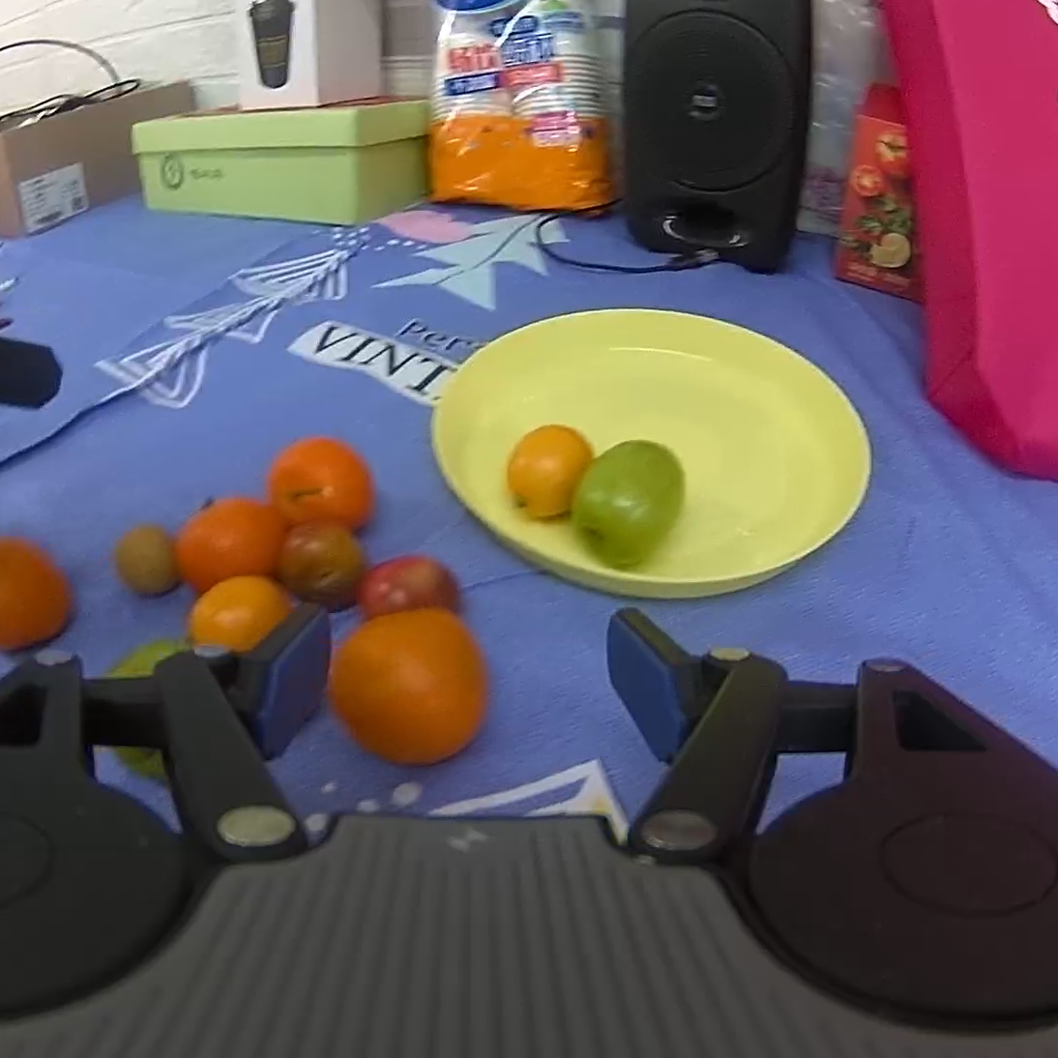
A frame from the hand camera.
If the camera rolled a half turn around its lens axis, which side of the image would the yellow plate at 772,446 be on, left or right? left
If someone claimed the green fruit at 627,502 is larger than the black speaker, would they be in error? yes
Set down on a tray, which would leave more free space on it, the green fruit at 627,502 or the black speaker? the green fruit
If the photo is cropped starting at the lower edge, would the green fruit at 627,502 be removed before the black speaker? yes
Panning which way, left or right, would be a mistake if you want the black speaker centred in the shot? left
